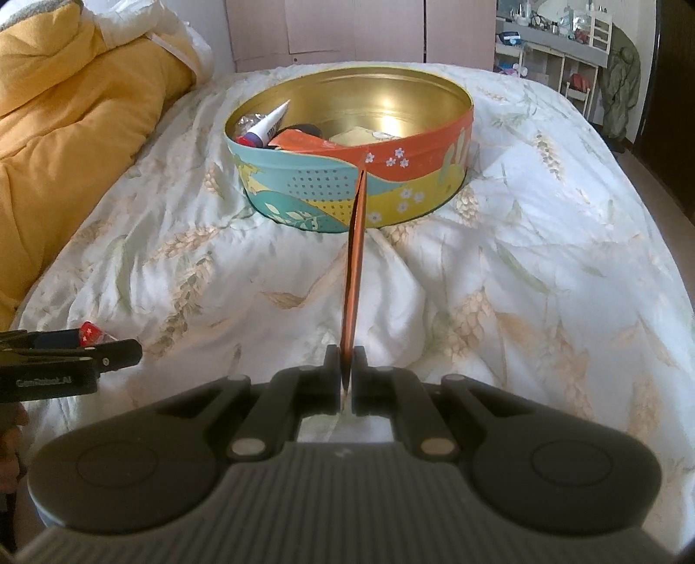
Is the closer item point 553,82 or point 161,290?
point 161,290

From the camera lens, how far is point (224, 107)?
20.32 inches

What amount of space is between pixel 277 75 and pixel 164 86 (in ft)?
0.833

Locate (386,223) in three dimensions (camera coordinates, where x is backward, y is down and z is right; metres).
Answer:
(-0.282, -0.047, 0.038)

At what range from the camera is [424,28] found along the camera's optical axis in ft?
4.420

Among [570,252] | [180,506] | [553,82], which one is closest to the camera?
[180,506]

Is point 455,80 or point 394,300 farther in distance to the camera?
point 455,80

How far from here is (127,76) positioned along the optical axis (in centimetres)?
41.7

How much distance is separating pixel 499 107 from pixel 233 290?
0.461 m

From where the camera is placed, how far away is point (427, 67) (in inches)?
21.51

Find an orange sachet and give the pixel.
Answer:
(354, 269)

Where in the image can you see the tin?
[347,191]

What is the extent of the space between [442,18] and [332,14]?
0.612 meters

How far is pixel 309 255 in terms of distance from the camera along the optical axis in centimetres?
26.5

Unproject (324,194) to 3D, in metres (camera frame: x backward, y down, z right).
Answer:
(-0.259, -0.067, -0.016)

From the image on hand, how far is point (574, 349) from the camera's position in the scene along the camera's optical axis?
0.564ft

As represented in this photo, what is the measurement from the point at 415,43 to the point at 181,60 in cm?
141.8

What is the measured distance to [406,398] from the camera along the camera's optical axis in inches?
3.00

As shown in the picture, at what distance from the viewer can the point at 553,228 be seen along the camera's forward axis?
0.247 meters
